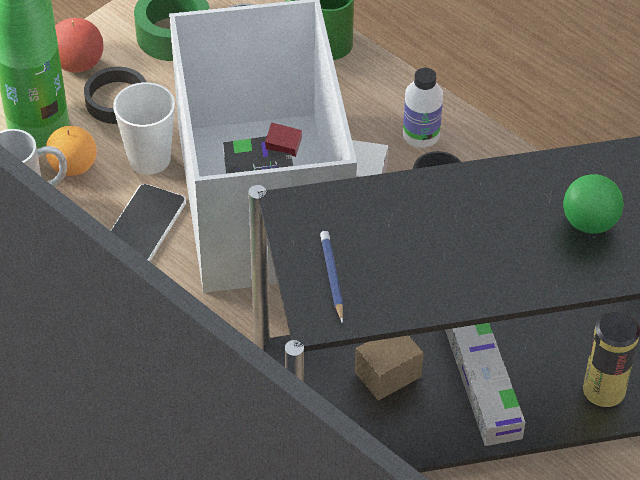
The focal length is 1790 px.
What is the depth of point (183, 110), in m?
2.28
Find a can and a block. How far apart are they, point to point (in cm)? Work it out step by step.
Can: at (611, 358), depth ~ 213.8 cm
Block: at (283, 139), depth ~ 228.1 cm
Gap in the image plane ~ 47.8 cm
Depth gap = 228.1 - 213.8 = 14.3 cm
Distance = sqrt(gap in the image plane**2 + depth gap**2) = sqrt(47.8**2 + 14.3**2) = 49.9 cm
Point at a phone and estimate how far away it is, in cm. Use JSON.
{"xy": [148, 218], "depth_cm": 241.6}
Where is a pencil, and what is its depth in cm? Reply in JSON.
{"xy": [332, 273], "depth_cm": 197.7}
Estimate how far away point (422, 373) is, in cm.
225.1
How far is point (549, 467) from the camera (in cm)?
217.5
